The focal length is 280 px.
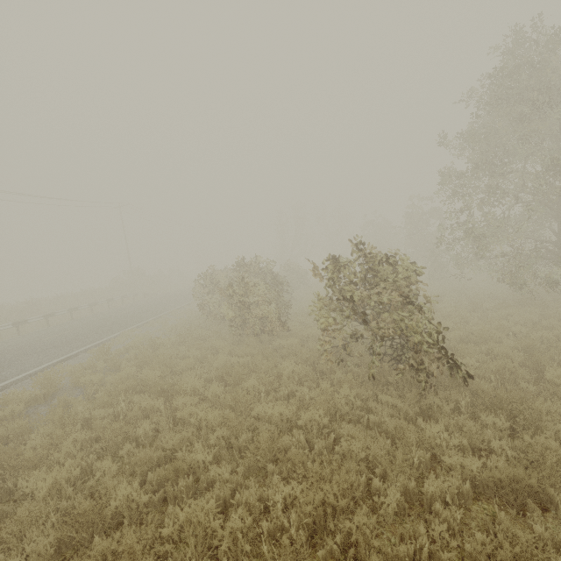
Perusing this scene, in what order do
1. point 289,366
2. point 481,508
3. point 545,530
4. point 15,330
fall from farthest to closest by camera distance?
point 15,330, point 289,366, point 481,508, point 545,530

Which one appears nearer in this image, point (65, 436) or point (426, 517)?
point (426, 517)

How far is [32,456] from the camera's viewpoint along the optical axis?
16.6 ft

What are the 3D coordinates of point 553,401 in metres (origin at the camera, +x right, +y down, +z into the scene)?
(5.64, 2.51, 5.80)

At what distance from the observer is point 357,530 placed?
11.1 ft

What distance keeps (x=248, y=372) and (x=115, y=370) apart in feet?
17.9

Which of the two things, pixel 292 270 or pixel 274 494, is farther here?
pixel 292 270

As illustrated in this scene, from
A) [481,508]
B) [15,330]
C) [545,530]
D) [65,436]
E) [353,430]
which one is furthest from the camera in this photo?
[15,330]

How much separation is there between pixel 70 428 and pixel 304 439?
15.7 feet

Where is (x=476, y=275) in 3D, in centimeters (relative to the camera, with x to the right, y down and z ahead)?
(1519, -37, 2175)

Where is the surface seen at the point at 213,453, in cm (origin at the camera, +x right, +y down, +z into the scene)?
(-123, 318, 516)

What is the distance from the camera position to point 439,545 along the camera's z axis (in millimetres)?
3213

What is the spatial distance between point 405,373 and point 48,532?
6.84 m

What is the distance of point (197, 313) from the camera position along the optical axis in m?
18.1

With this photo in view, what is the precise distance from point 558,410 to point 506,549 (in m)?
3.53

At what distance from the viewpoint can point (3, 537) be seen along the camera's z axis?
11.9 feet

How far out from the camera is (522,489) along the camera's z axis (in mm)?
3658

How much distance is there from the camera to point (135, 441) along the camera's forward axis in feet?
19.3

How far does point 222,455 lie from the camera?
5238mm

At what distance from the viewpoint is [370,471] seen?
15.2ft

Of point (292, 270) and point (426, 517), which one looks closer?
point (426, 517)
